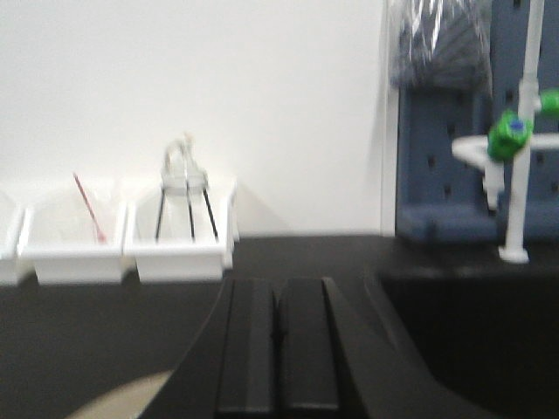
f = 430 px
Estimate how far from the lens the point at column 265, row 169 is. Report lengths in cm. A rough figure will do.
85 cm
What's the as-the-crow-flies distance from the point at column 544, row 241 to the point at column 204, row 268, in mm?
591 mm
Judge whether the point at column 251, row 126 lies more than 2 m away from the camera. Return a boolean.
False
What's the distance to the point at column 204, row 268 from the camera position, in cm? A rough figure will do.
66 cm
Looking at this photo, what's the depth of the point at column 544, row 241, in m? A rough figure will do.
0.77 m
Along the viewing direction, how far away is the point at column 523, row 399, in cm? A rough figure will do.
70 cm
